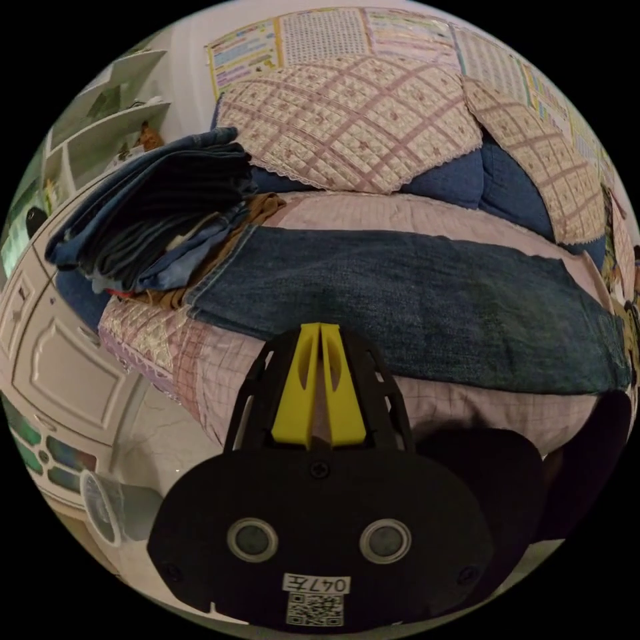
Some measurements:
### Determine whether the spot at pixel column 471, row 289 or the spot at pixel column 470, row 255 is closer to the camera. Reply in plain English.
The spot at pixel column 471, row 289 is nearer.

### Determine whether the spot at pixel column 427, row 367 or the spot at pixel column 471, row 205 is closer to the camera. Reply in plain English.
The spot at pixel column 427, row 367 is nearer.

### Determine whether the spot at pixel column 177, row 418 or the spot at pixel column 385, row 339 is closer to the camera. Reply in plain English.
The spot at pixel column 385, row 339 is nearer.

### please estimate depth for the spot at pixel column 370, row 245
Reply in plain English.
Somewhere near 49.0 cm.

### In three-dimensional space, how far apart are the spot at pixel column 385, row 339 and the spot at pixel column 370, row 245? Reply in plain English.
I'd say 30.3 cm.

